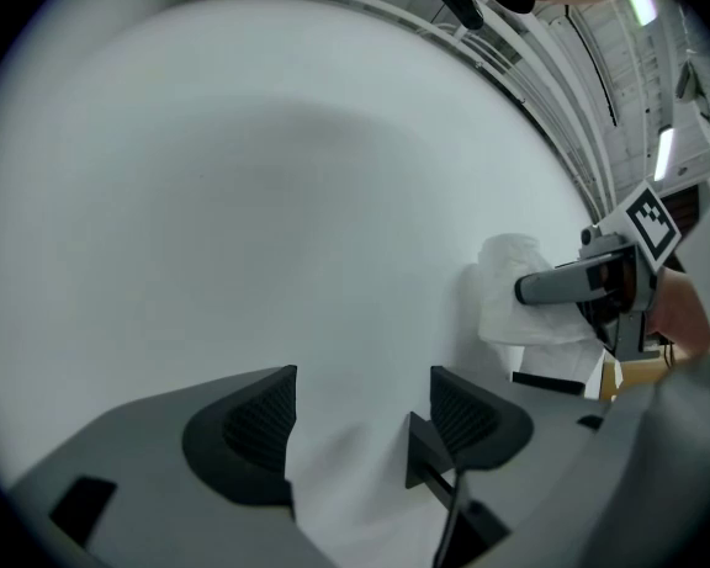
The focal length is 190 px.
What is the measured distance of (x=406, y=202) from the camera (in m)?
0.17

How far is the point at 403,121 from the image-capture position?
0.19 meters

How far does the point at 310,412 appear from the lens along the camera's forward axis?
114mm

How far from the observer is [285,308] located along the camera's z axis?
0.12 m

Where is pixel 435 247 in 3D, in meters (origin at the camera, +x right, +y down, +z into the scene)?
(0.080, -0.037, 0.172)

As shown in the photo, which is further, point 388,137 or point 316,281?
point 388,137

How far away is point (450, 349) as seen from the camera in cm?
15.9

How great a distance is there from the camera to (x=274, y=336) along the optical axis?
0.379ft

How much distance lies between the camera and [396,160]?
0.18 metres

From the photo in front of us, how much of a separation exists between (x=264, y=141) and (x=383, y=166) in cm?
11.7

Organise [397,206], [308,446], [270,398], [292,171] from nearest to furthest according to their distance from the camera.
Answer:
1. [270,398]
2. [308,446]
3. [292,171]
4. [397,206]

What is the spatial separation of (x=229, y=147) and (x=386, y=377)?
0.23 m

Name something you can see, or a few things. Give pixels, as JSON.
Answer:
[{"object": "roll", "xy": [508, 290]}]

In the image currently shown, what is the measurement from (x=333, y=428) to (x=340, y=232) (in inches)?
5.85

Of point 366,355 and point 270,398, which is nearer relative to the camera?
point 270,398

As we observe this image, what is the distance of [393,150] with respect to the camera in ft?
0.58

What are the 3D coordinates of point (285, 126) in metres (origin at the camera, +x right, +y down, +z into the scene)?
(-0.068, -0.151, 0.141)

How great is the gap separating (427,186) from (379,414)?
8.90 inches
